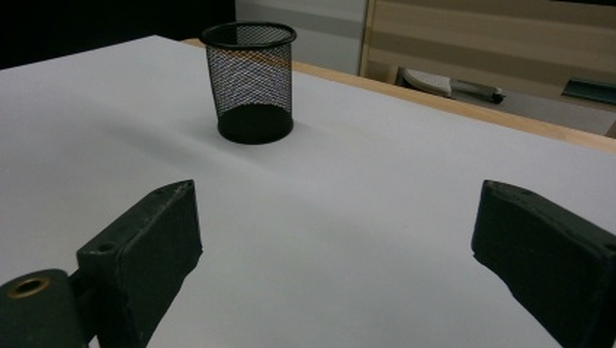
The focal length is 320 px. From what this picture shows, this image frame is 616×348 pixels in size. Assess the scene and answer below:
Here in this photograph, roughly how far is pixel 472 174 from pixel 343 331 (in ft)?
0.646

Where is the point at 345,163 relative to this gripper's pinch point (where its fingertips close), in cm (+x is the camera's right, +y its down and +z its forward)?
(2.7, -1.6, 18.7)

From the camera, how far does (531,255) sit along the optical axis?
0.076 meters

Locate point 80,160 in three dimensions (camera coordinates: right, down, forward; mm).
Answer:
(-209, -12, 289)

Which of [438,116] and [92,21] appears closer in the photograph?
[438,116]

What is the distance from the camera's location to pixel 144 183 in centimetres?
26.7

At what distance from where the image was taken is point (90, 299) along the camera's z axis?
0.059m

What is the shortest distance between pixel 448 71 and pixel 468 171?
123.4 centimetres

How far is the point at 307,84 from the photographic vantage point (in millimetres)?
452

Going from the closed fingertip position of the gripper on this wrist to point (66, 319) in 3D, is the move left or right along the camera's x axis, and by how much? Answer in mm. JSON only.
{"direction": "left", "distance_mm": 47}

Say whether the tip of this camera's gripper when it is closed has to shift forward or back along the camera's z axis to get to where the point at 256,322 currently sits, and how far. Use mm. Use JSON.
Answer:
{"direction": "forward", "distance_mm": 62}

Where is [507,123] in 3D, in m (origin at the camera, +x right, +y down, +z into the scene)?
(0.267, -0.066, 0.419)

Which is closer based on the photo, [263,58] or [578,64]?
[263,58]

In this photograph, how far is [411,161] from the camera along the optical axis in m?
0.304

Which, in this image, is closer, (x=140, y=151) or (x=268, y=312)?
(x=268, y=312)

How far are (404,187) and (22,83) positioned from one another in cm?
50.9

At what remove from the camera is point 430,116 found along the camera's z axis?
38.3 centimetres

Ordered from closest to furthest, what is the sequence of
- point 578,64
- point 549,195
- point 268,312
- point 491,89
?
1. point 268,312
2. point 549,195
3. point 578,64
4. point 491,89

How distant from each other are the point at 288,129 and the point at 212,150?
0.264 ft

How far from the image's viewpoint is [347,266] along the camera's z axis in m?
0.207

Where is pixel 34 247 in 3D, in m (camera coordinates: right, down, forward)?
(-0.182, 0.049, 0.209)

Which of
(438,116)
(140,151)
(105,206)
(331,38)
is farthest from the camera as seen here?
(331,38)

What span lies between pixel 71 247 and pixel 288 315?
154 mm

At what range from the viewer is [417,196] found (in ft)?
0.867

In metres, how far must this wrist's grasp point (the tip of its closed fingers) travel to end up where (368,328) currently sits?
0.103

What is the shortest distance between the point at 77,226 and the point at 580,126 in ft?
7.224

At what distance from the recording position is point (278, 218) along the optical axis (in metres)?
0.239
